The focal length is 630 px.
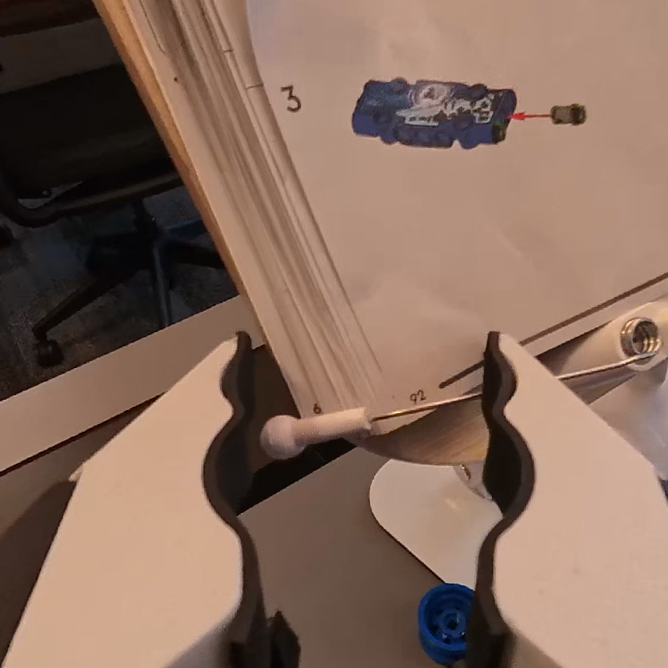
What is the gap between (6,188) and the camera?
46.26 inches

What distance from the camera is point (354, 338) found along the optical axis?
0.466ft

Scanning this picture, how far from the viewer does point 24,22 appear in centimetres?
109.9

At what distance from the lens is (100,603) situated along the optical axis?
71mm

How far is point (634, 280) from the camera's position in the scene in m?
0.152
